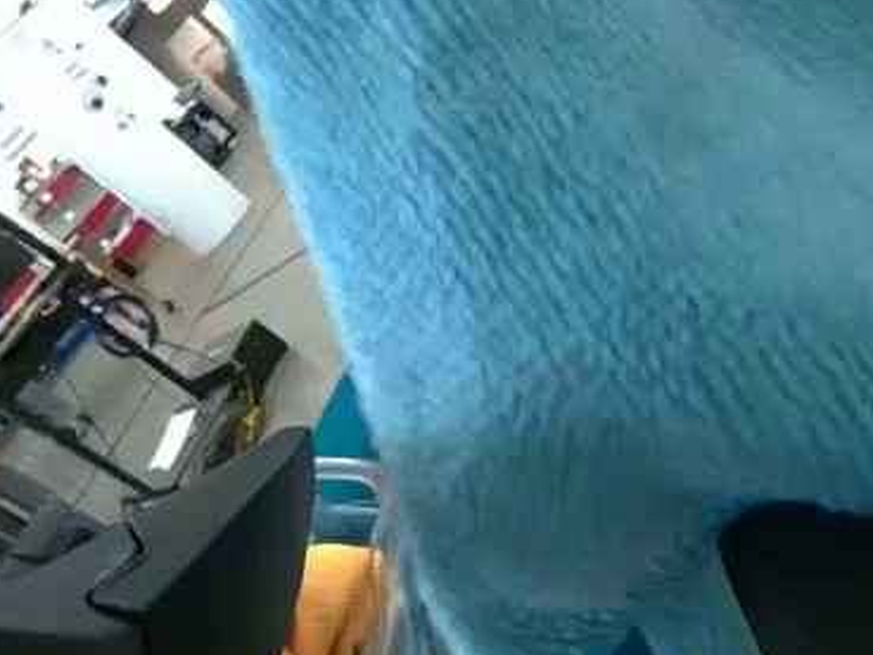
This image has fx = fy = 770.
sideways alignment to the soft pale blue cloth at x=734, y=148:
0.8 inches to the right
